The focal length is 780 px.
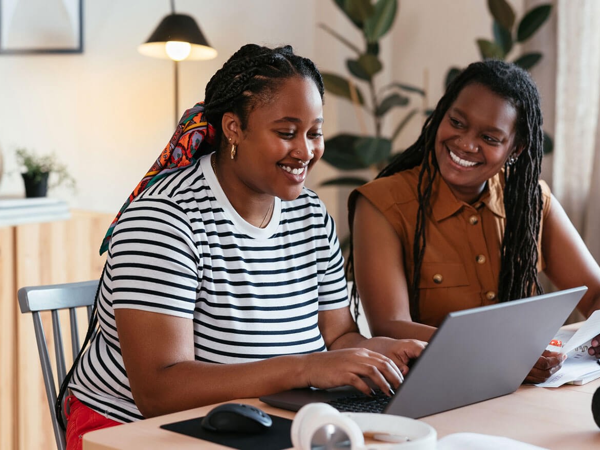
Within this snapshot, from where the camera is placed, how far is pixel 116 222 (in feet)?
4.67

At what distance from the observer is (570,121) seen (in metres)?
3.45

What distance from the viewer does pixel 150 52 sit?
2.92m

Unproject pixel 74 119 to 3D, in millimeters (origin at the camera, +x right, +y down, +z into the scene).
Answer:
(-839, -394, 2920)

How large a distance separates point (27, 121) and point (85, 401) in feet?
5.29

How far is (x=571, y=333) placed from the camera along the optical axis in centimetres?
170

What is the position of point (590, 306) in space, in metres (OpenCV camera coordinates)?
(0.69, 0.19, 1.85)

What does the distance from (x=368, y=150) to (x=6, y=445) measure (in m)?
1.90

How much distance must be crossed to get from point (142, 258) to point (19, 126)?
169 cm

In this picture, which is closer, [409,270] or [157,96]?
[409,270]

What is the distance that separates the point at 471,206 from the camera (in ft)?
6.12

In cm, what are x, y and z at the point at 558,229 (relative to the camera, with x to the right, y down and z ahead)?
(64, 1, 195)

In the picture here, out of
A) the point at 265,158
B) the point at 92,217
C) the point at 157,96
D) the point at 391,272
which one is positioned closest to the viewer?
the point at 265,158

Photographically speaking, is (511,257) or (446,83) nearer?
(511,257)

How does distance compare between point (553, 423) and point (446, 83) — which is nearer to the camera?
point (553, 423)

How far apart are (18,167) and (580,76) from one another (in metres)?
2.35

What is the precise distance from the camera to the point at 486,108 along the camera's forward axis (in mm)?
1776

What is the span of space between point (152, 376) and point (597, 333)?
0.81 metres

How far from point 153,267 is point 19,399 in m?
1.41

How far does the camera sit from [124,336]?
124 centimetres

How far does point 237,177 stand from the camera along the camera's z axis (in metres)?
1.44

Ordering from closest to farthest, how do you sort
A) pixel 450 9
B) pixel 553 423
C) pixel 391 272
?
pixel 553 423
pixel 391 272
pixel 450 9

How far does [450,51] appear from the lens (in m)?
3.86
